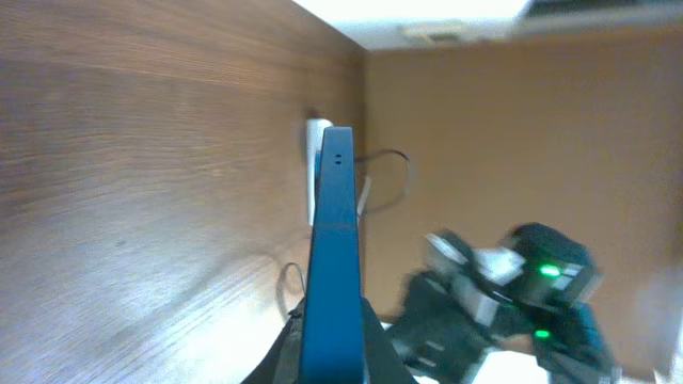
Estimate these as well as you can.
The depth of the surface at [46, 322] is 9.7 inches.
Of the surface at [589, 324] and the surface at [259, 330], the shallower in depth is the surface at [589, 324].
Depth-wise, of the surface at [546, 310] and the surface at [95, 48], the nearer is the surface at [95, 48].
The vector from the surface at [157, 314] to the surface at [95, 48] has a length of 9.6 inches.
